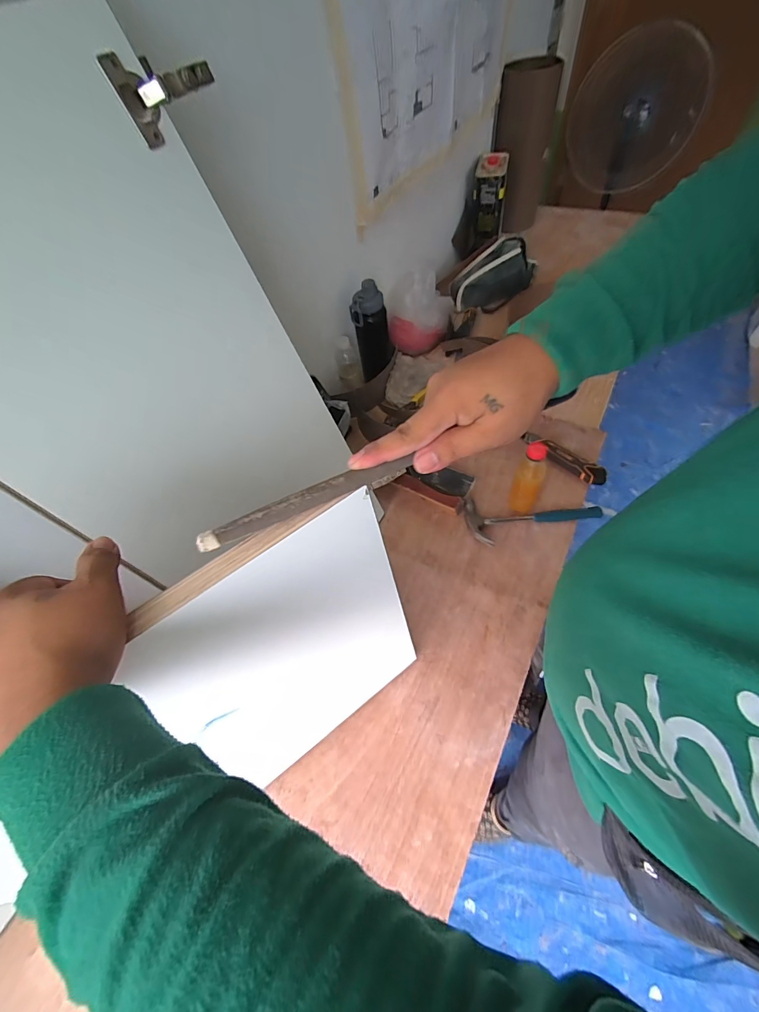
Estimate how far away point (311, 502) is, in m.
0.269
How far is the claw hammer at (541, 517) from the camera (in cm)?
78.3
